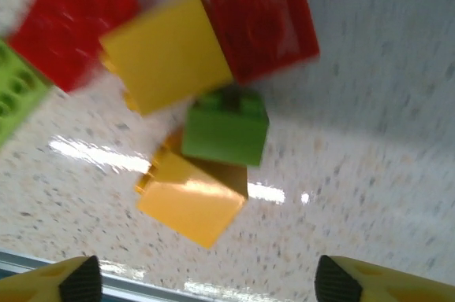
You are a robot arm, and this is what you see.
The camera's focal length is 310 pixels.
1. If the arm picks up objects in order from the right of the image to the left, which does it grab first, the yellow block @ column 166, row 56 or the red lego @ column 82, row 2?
The yellow block
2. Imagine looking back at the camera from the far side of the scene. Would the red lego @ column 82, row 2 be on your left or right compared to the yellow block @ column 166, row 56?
Right
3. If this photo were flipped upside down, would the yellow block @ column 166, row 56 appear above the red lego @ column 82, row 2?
Yes
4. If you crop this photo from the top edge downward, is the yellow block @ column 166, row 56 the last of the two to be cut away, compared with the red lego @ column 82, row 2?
Yes
